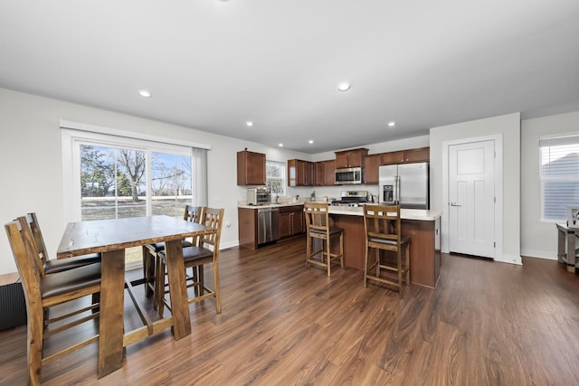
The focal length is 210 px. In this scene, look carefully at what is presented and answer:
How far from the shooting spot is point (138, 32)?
163 cm

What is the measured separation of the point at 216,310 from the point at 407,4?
118 inches

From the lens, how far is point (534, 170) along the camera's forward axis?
3730 mm

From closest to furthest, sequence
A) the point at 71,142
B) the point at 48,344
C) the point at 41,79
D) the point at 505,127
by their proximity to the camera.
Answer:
the point at 48,344 < the point at 41,79 < the point at 71,142 < the point at 505,127

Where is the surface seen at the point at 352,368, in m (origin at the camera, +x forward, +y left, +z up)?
(1.46, -0.44, -1.23)

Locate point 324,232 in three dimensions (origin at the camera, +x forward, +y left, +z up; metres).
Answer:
(3.12, -0.52, -0.60)

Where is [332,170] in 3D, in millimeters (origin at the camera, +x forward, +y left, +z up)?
(6223, -1286, 677)

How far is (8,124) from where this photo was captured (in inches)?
97.5

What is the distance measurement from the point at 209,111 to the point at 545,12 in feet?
11.5

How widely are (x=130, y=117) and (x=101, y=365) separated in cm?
335

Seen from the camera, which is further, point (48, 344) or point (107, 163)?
point (107, 163)

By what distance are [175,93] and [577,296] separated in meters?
5.28

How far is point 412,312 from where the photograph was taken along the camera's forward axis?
6.84 ft

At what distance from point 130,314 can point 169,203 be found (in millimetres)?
2189

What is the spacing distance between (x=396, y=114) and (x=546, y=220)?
3.31 m

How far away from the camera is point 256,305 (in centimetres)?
227

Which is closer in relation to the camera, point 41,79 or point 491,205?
point 41,79

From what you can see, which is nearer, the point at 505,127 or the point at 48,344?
the point at 48,344

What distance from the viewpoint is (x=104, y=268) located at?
1.44 m

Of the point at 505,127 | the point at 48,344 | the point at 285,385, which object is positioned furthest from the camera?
the point at 505,127

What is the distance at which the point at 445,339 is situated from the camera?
1712 millimetres

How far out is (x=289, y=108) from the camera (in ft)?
10.3

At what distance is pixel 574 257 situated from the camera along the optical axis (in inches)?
119
